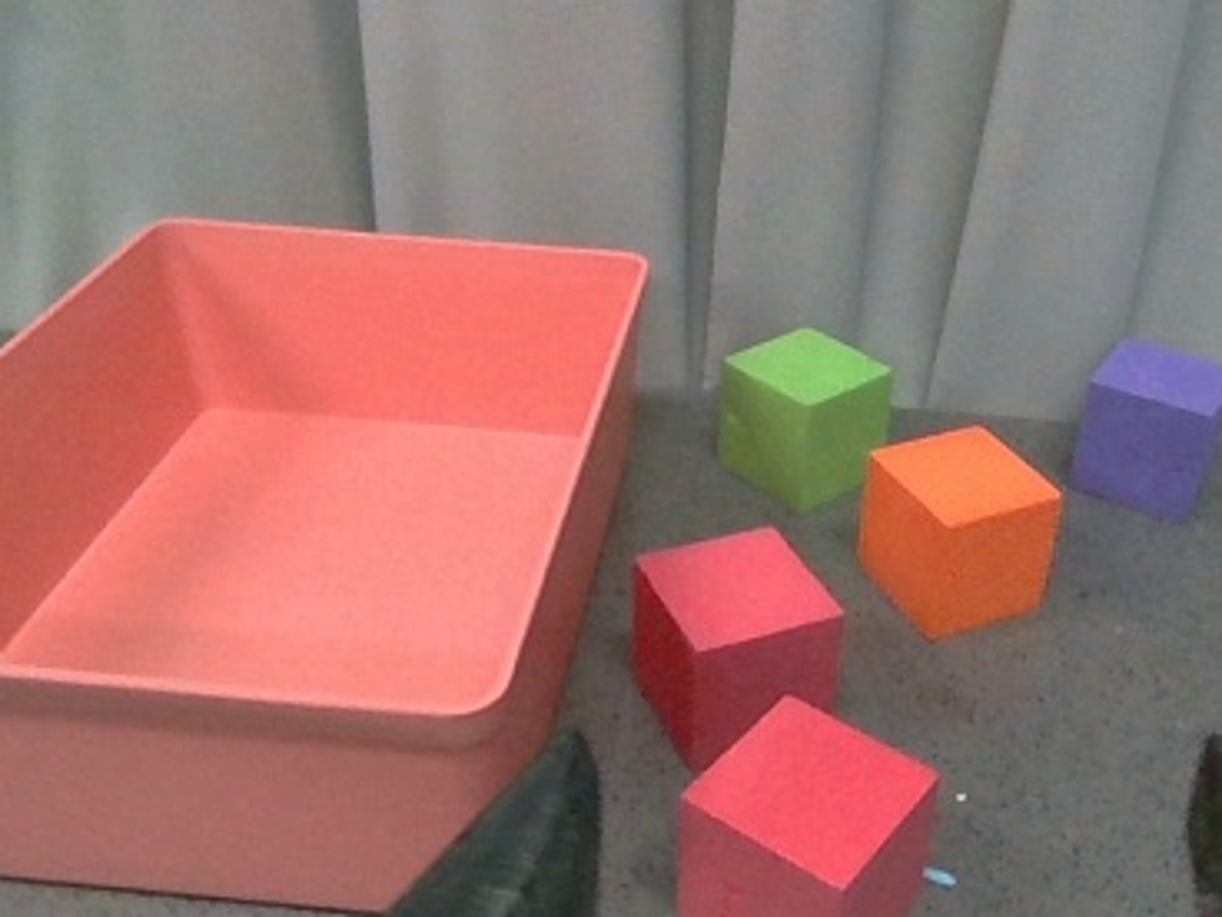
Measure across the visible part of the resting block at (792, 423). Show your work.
True size: about 8.3 cm
Edge pixels: (759, 486), (837, 340)
Size in pixels = sqrt((837 - 759)^2 + (486 - 340)^2) = 166 px
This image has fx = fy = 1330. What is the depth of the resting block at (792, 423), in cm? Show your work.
Depth = focal length * true size / size in pixels = 1330 * 8.3 / 166 = 66.5 cm
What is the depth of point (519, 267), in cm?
64.7
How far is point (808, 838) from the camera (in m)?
0.39
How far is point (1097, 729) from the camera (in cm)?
52.7
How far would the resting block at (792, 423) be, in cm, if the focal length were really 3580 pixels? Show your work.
Depth = focal length * true size / size in pixels = 3580 * 8.3 / 166 = 179.0 cm
